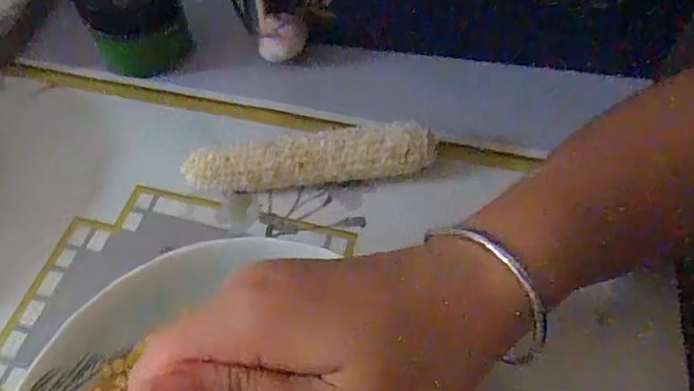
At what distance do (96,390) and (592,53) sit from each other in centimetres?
38.2

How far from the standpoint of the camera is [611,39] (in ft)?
1.251

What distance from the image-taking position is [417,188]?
346 millimetres

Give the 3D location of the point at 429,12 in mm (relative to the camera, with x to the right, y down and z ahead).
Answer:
(58, -130, 373)

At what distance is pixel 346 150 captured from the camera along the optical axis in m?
0.323

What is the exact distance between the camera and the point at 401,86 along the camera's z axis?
0.436 metres

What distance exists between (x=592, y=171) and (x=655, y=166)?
3.0cm

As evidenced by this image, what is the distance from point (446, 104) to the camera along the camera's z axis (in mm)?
446

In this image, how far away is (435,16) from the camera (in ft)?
1.234

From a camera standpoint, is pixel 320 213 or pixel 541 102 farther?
pixel 541 102

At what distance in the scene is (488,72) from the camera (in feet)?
1.368

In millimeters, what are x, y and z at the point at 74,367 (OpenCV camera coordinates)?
(-126, 79, 241)

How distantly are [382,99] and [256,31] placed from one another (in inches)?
4.83

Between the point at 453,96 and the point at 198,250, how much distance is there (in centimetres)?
26.1

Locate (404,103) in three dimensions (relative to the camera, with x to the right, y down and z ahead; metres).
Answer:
(0.048, -0.079, 0.451)

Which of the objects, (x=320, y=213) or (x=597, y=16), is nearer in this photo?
(x=320, y=213)

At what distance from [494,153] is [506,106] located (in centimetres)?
9.7

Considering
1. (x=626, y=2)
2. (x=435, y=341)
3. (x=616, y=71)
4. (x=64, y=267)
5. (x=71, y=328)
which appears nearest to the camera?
(x=435, y=341)

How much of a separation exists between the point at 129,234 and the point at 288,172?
0.345 ft

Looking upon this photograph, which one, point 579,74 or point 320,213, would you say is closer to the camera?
point 320,213

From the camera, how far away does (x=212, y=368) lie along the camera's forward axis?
0.544ft

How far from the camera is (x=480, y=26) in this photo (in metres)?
0.379

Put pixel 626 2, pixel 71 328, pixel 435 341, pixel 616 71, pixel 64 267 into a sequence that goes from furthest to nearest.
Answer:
pixel 616 71 > pixel 626 2 > pixel 64 267 > pixel 71 328 > pixel 435 341
